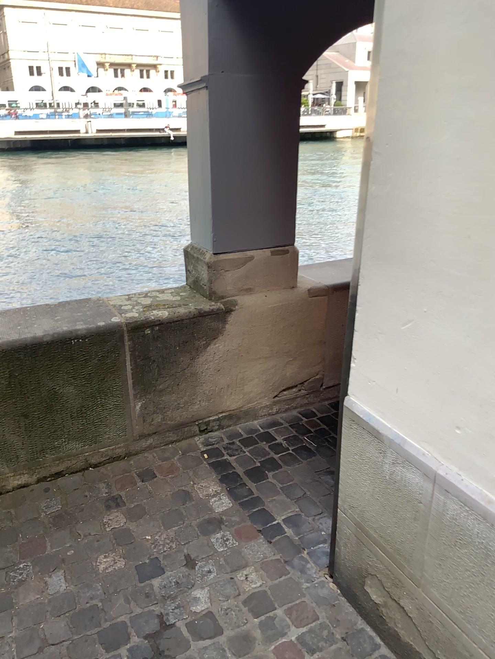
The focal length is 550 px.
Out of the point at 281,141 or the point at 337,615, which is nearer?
the point at 337,615

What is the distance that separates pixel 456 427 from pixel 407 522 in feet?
1.16

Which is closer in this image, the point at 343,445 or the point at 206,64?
the point at 343,445

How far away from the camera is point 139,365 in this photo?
2504mm

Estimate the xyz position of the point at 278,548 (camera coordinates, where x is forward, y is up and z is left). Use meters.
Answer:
(2.04, -0.84, -0.12)

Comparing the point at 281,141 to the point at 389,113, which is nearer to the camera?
the point at 389,113

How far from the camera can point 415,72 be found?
4.12 feet

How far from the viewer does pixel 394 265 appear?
4.60 feet

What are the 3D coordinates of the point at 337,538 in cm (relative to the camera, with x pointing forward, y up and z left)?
(182, -72, -30)

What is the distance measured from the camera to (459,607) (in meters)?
1.35

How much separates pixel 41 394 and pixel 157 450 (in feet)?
2.08

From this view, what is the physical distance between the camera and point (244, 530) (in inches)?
84.1

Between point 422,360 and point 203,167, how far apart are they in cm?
153

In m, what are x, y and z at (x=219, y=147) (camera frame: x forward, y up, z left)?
(2.43, 0.78, 0.12)

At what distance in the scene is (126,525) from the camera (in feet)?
7.14

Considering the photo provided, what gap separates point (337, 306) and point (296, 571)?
142 centimetres

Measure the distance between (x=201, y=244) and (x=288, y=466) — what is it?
3.74 ft

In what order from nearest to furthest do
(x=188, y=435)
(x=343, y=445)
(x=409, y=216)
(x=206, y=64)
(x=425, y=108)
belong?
(x=425, y=108)
(x=409, y=216)
(x=343, y=445)
(x=206, y=64)
(x=188, y=435)

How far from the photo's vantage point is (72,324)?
238 cm

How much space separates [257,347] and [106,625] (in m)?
1.44

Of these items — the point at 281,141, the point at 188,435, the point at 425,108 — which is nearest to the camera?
the point at 425,108

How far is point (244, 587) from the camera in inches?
74.0

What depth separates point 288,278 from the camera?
9.23 ft
